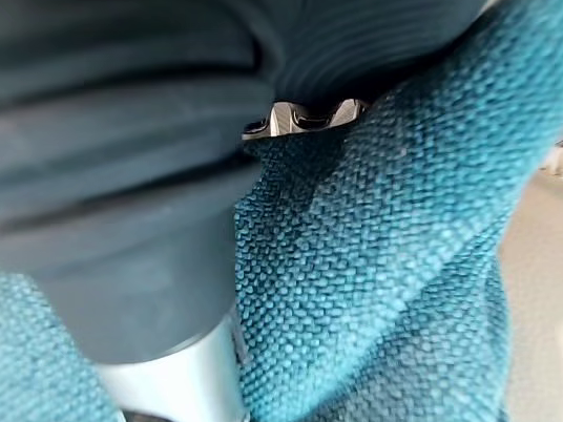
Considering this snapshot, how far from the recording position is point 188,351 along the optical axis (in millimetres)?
63

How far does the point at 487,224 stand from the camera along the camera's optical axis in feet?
0.255

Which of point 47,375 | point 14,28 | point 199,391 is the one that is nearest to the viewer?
point 14,28

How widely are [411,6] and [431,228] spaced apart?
1.82 inches

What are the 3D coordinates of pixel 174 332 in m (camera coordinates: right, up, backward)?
(-0.021, -0.024, -0.061)

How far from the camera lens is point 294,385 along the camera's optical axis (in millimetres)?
74

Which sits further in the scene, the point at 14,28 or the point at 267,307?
the point at 267,307

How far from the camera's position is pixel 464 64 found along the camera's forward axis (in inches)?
2.82

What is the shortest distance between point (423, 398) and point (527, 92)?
0.070 m

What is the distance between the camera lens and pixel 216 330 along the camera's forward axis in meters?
0.065

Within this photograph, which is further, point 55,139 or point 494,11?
point 494,11

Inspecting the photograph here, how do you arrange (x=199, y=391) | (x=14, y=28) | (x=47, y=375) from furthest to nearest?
1. (x=47, y=375)
2. (x=199, y=391)
3. (x=14, y=28)

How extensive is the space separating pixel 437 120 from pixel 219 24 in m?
0.052

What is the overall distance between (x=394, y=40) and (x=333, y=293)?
0.058m

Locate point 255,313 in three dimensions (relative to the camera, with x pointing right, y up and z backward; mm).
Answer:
(-6, -25, -76)

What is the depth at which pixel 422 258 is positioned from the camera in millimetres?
75

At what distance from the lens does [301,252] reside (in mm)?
78

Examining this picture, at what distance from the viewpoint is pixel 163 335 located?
6.1cm

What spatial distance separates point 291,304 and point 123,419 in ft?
0.145

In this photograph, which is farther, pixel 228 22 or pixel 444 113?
pixel 444 113

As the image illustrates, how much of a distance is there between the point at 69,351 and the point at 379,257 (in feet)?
0.304

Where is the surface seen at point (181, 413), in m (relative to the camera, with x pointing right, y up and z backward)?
(-0.021, -0.042, -0.065)

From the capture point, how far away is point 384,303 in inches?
2.92
